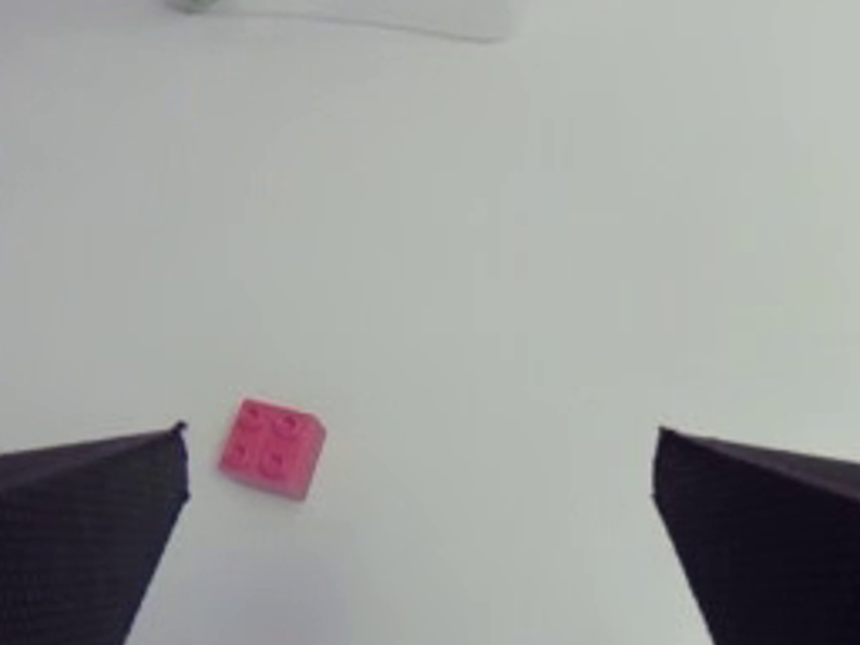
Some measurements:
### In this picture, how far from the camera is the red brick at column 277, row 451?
Around 279 millimetres

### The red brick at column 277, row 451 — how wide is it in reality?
Around 37 millimetres

